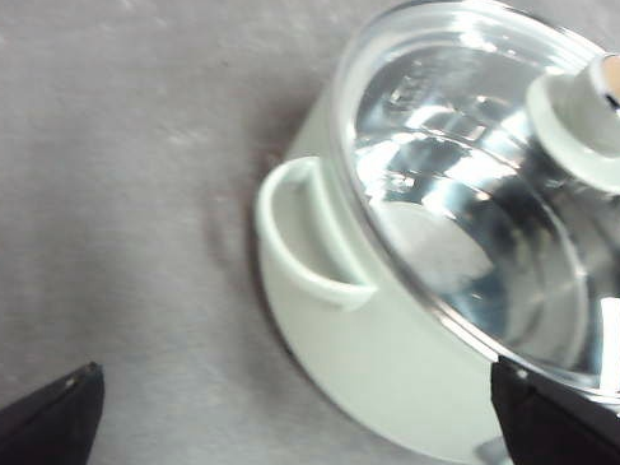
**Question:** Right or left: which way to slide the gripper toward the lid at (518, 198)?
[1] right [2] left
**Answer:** 1

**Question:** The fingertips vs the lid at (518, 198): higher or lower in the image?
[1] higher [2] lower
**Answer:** 2

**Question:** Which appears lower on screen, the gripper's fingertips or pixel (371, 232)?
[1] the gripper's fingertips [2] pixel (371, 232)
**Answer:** 1

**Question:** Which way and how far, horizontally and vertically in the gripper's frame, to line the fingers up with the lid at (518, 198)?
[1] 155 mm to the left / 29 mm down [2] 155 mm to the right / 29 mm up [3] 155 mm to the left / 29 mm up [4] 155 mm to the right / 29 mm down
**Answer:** 4

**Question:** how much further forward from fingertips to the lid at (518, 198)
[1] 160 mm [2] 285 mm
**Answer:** 2

